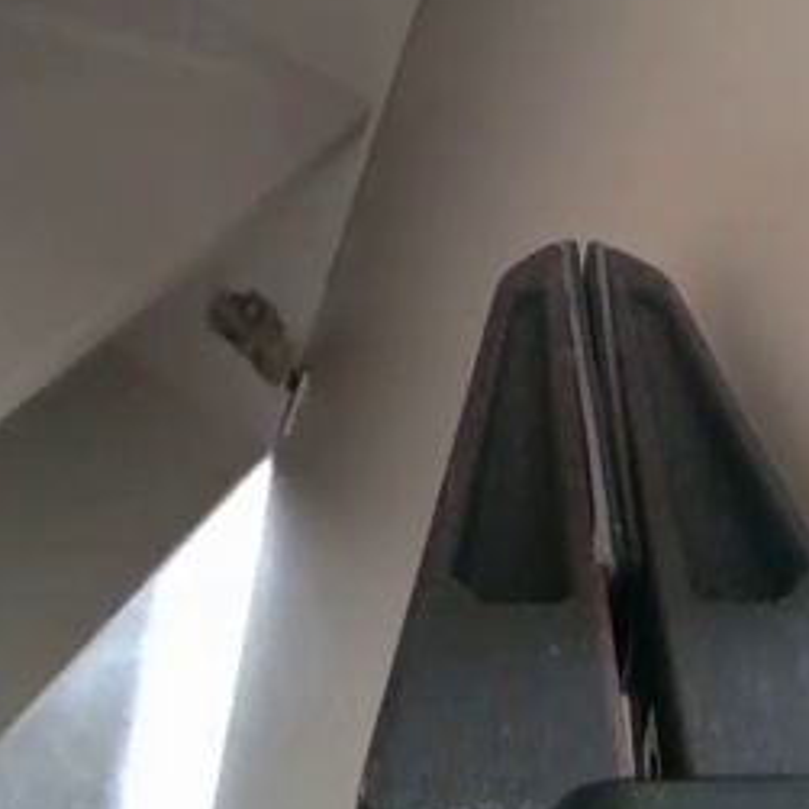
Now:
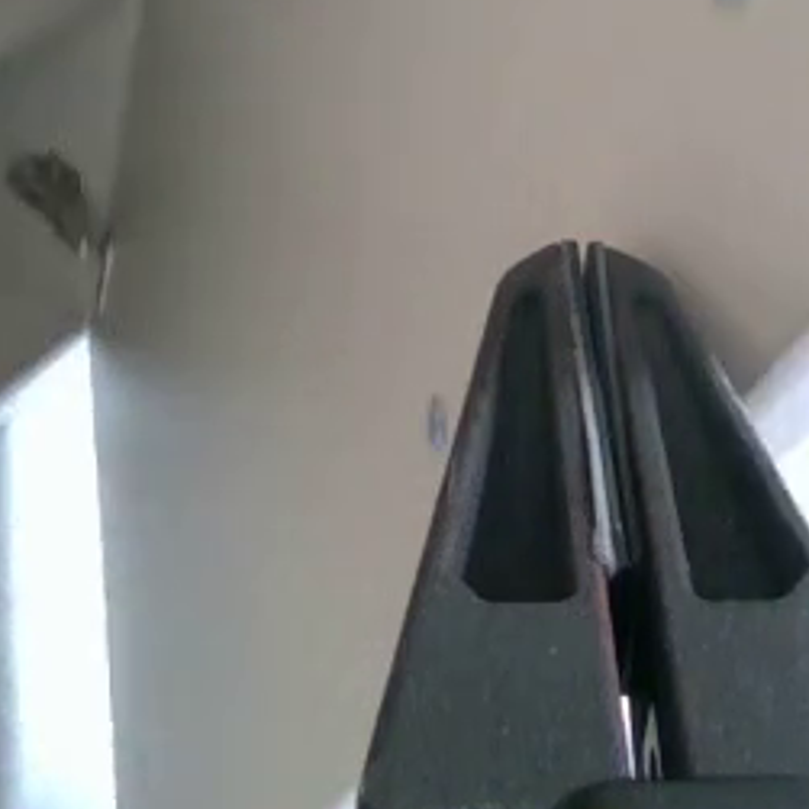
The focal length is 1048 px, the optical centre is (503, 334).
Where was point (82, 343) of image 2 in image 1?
[262, 472]
